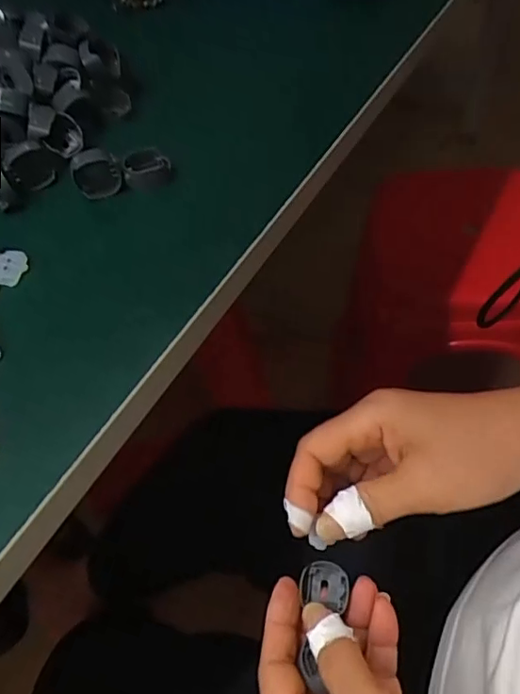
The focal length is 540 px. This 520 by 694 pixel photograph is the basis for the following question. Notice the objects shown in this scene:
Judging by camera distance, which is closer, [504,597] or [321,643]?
[321,643]

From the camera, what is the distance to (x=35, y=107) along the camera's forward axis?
35.6cm

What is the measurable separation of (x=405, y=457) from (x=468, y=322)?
0.470 meters

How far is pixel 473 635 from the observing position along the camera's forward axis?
0.314 m

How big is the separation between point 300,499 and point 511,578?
0.151m

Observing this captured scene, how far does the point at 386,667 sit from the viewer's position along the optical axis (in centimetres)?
27.3

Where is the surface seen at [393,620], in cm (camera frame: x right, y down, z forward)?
(6.8, 14.0, 27.7)

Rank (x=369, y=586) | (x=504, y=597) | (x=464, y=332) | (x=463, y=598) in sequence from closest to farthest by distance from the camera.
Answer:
(x=369, y=586), (x=504, y=597), (x=463, y=598), (x=464, y=332)

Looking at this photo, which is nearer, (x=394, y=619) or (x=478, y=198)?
(x=394, y=619)

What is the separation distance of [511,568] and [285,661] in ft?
0.513

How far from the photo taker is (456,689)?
1.001ft

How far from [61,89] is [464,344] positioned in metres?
0.556

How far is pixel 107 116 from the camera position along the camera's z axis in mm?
380

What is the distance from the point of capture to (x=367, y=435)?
270 mm

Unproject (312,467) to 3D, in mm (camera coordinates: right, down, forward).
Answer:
(26, 61, 275)

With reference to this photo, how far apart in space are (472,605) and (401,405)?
15.3 centimetres

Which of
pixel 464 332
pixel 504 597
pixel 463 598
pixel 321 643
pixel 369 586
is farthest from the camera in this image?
pixel 464 332

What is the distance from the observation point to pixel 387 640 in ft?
0.902

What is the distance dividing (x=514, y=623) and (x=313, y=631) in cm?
11.1

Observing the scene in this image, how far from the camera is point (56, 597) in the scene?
0.775 metres

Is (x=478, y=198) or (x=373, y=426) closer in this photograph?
(x=373, y=426)

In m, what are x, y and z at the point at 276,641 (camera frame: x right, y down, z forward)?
(0.008, 0.146, 0.270)

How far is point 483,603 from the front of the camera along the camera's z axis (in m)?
0.323
